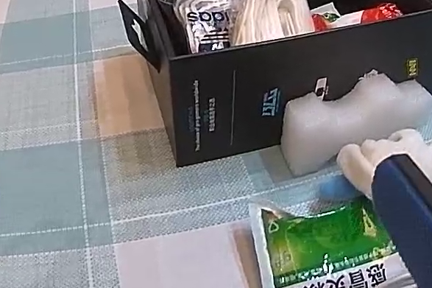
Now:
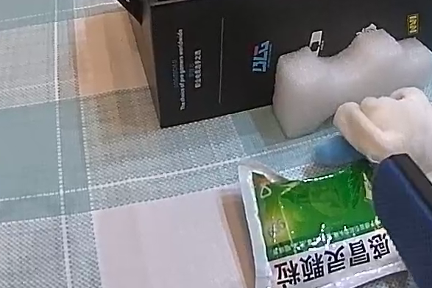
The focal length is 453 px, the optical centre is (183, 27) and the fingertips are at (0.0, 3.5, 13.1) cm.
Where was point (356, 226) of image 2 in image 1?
[356, 257]
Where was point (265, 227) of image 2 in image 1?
[272, 258]
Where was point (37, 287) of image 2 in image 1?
out of view
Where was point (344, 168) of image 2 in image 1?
[345, 204]
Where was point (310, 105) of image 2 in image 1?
[315, 146]
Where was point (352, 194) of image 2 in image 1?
[353, 228]
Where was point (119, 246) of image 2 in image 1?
[139, 275]
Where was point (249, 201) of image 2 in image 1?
[259, 235]
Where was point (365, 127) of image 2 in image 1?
[364, 167]
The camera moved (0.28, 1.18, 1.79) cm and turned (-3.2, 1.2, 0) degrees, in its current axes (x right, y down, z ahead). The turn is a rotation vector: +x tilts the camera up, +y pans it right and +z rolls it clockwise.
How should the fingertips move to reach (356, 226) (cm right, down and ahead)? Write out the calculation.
In image 1: (356, 257)
Lens distortion: too large to triangulate
Estimated depth ≈ 16.5 cm
Right of the camera ≈ 7.2 cm
Down from the camera ≈ 8.3 cm
From the fingertips = (right, down, depth) - fingertips = (7.2, 8.3, 16.5) - (0.0, 3.5, 13.1) = (7.2, 4.8, 3.4) cm
Would the fingertips close on that exact spot? no
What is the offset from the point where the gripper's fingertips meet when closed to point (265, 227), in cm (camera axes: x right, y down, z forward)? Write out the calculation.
In image 1: (272, 258)
Lens distortion: too large to triangulate
Estimated depth ≈ 16.8 cm
Right of the camera ≈ 3.3 cm
Down from the camera ≈ 8.1 cm
From the fingertips = (right, down, depth) - fingertips = (3.3, 8.1, 16.8) - (0.0, 3.5, 13.1) = (3.3, 4.6, 3.7) cm
Would the fingertips close on that exact spot? no
